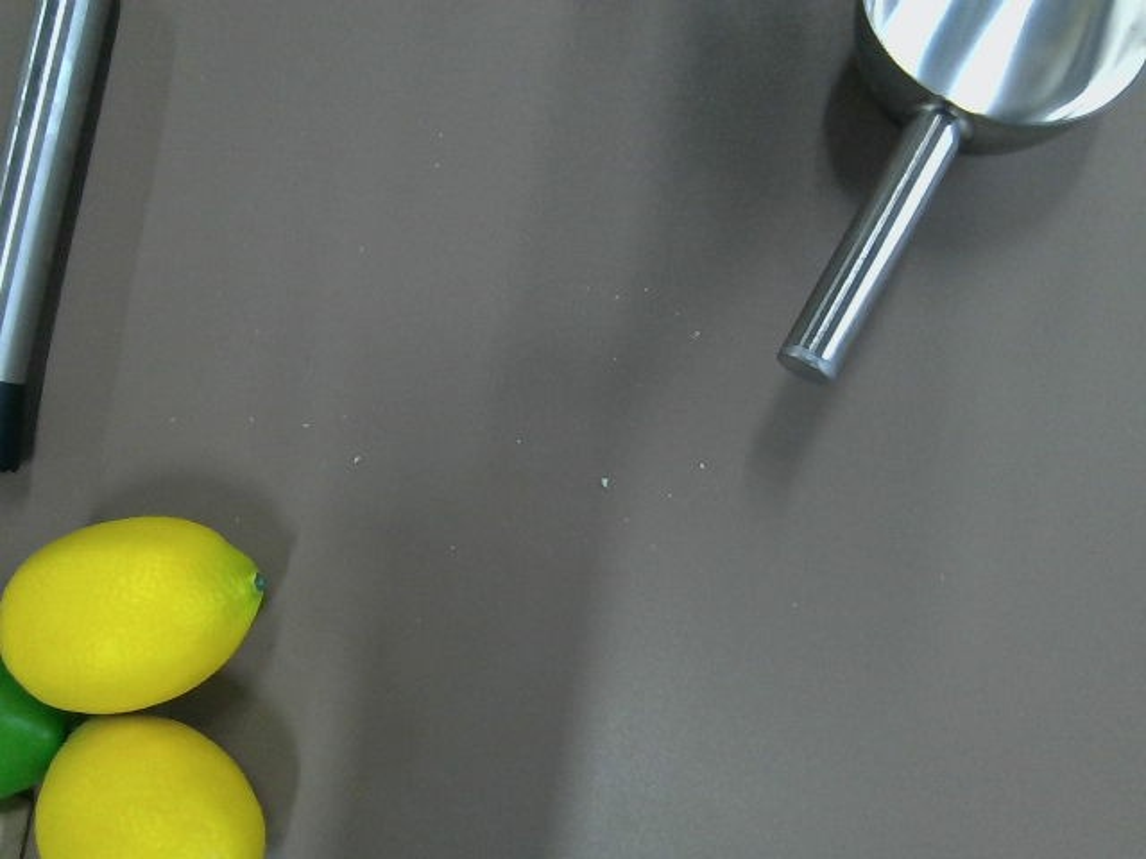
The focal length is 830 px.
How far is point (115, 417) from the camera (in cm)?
33.4
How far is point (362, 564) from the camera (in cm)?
32.3
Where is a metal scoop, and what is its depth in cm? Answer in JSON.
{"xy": [985, 76], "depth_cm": 27.8}
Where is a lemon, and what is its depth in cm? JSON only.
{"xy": [126, 612], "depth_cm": 27.3}
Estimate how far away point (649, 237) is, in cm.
31.7
